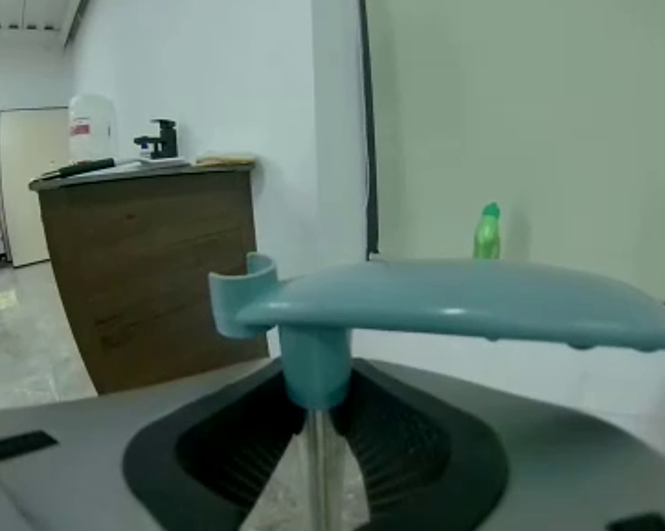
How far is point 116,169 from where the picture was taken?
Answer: 0.437 m.
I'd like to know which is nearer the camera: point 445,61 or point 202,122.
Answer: Point 445,61.
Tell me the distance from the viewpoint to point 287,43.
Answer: 0.498 m.
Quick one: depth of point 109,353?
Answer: 0.474 m.
